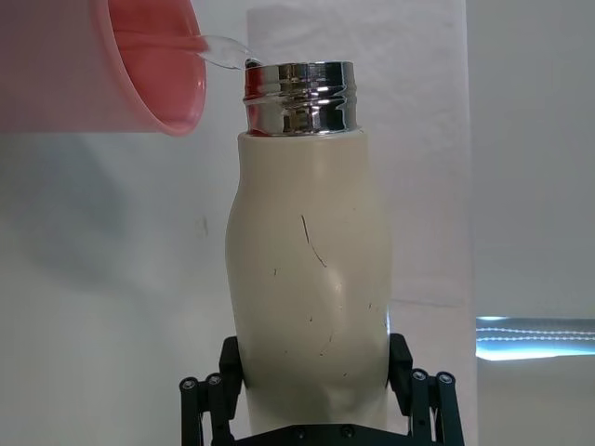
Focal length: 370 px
- the point at (58, 365) depth: 17.9 cm
- the cup lid at (149, 66) depth: 16.3 cm
- the point at (316, 223) depth: 12.2 cm
- the point at (246, 198) depth: 13.0 cm
